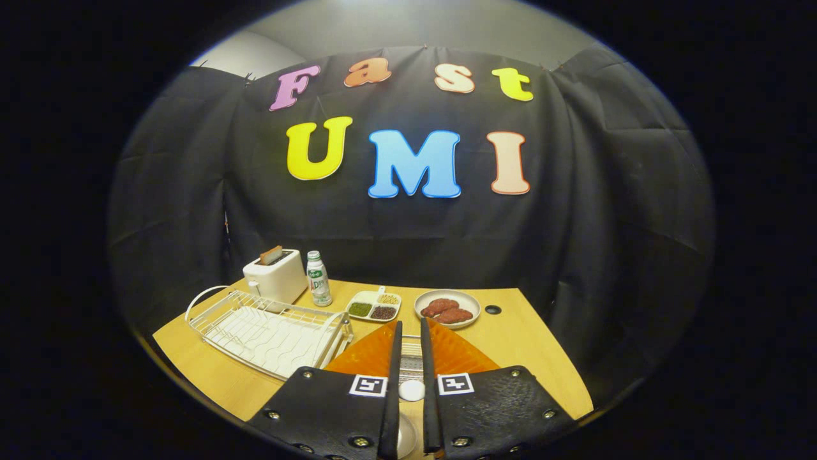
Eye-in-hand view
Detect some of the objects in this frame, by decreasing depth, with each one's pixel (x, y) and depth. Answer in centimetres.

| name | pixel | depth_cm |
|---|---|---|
| pink letter I | [510, 180] | 77.7 |
| blue letter M | [435, 156] | 76.4 |
| yellow letter U | [299, 165] | 74.4 |
| white divided dish | [374, 298] | 67.2 |
| white plate | [466, 302] | 65.3 |
| brown sausage | [436, 306] | 62.2 |
| brown sausage | [455, 315] | 57.4 |
| white bottle | [317, 276] | 57.1 |
| white toaster | [284, 279] | 54.2 |

